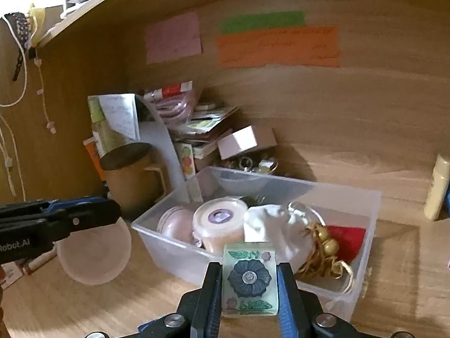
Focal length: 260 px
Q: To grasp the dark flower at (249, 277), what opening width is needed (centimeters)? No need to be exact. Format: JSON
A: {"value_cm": 2}
